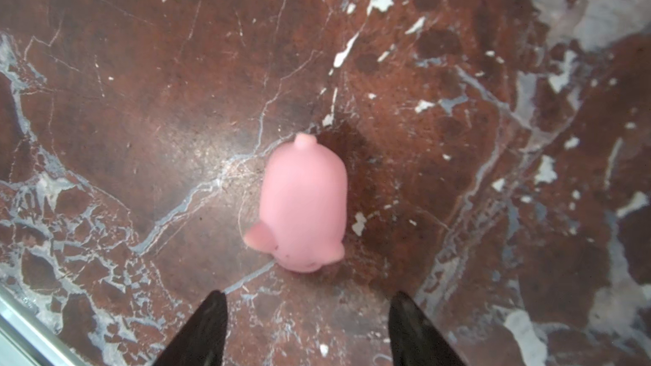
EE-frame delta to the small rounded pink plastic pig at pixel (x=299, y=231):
Left by 0 cm; up by 2 cm; forward by 1 cm.
